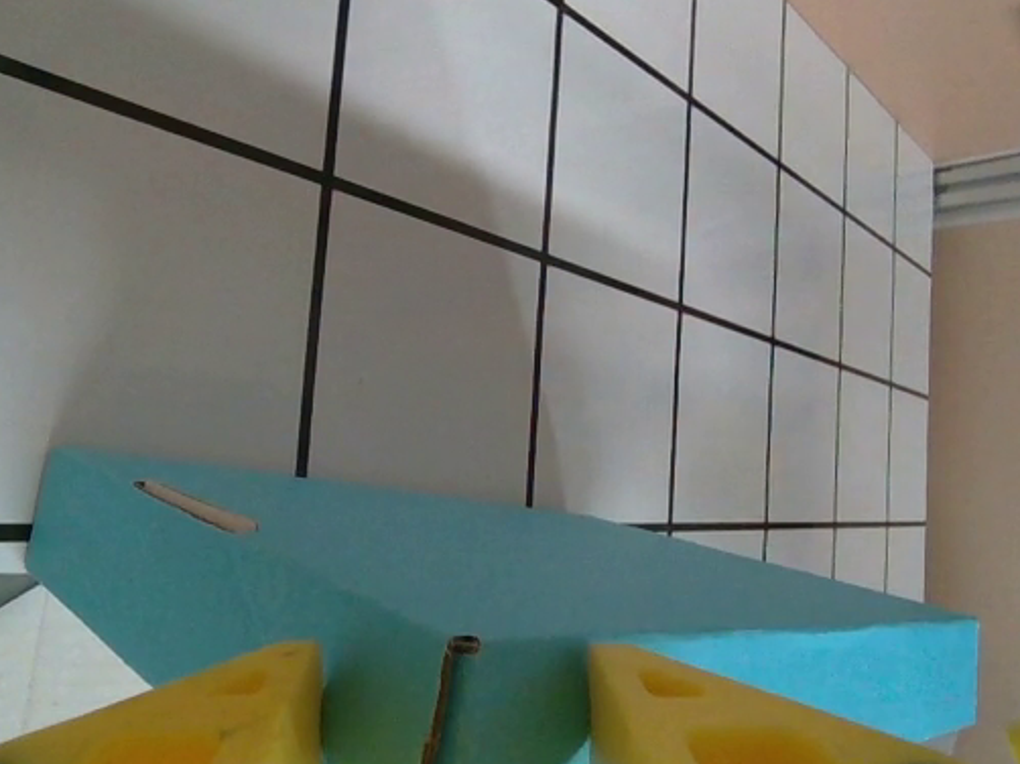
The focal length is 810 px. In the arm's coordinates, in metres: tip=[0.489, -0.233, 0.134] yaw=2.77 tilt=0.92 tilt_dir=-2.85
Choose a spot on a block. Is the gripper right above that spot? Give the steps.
Block: at (194, 565)
Spot straight below the gripper: (449, 681)
Offset right in the image ≈ -0.003 m
Offset up in the image ≈ 0.007 m
Image right, in the arm's axes = (cos(yaw), sin(yaw)) = (cos(2.77), sin(2.77)) = (-0.932, 0.363)
Image up, in the arm's axes = (-sin(yaw), cos(yaw)) = (-0.363, -0.932)
Move = offset right * image right + offset up * image up = -0.003 * (-0.932, 0.363) + 0.007 * (-0.363, -0.932) = (0.000, -0.008) m
Target = tip + move = (0.489, -0.233) + (0.000, -0.008) = (0.489, -0.241) m
Length of the move = sqrt(0.000^2 + (-0.008)^2) = 0.008 m
Lined up (within 0.02 m)? 0.008 < 0.02, so yes
